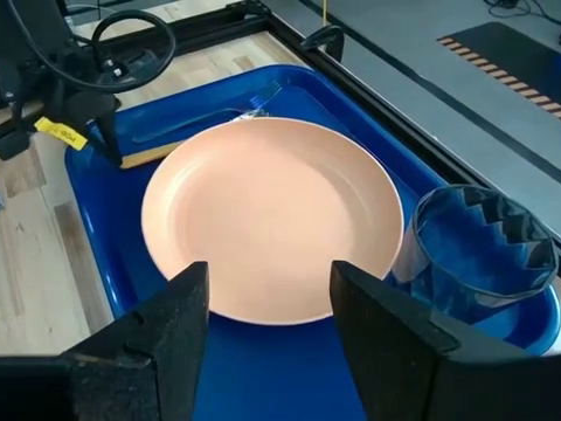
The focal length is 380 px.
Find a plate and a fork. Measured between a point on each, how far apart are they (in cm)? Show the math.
Plate: pixel (271, 200), depth ~ 40.7 cm
Fork: pixel (261, 98), depth ~ 52.5 cm
Offset in the image plane ~ 14.4 cm
Depth offset = 52.5 - 40.7 = 11.8 cm
Total distance = sqrt(offset in the image plane**2 + depth offset**2) = sqrt(14.4**2 + 11.8**2) = 18.6 cm
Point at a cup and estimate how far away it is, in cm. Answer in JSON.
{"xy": [450, 252], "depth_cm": 30.4}
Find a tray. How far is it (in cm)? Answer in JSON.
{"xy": [274, 375], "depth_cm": 30.4}
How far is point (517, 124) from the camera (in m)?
1.794
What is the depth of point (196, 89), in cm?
51.0
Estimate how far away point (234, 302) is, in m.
0.331
